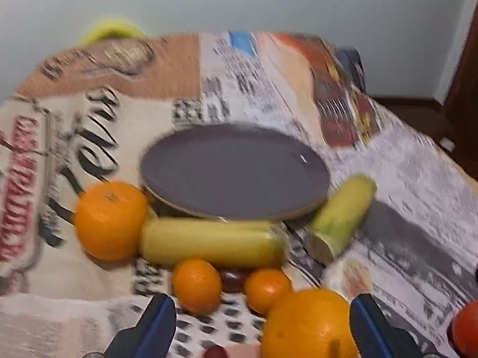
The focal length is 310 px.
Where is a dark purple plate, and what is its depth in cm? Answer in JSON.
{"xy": [219, 171], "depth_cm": 32.4}
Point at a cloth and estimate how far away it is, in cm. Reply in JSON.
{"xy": [2, 205], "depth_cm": 22.9}
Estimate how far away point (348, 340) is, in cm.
15.9
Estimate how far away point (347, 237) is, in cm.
25.6
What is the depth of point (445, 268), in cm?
26.5
